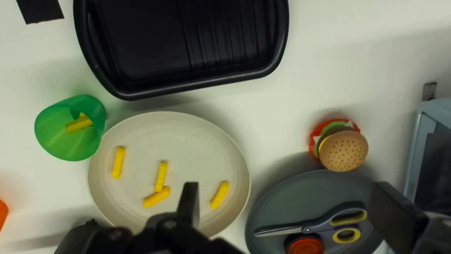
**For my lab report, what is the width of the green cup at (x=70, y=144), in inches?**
about 3.5in

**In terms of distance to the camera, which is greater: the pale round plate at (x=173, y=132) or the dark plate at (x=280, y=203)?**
the dark plate

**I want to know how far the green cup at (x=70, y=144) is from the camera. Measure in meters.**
about 0.428m

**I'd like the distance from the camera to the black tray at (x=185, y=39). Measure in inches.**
about 16.2in

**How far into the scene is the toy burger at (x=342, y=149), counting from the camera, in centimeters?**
about 43.8cm

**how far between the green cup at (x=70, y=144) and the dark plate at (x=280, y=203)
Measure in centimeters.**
about 34.2cm

